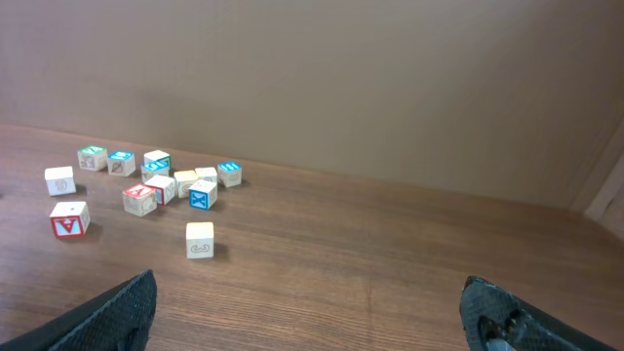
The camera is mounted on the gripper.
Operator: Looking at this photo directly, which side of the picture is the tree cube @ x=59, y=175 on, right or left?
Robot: left
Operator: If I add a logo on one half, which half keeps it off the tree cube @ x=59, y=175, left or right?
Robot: right
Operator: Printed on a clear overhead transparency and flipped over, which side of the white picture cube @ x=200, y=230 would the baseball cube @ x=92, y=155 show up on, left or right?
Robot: right
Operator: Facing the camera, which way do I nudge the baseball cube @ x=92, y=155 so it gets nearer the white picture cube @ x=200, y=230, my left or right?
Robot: left
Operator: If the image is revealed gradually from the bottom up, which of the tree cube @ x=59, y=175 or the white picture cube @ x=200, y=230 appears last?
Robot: the tree cube
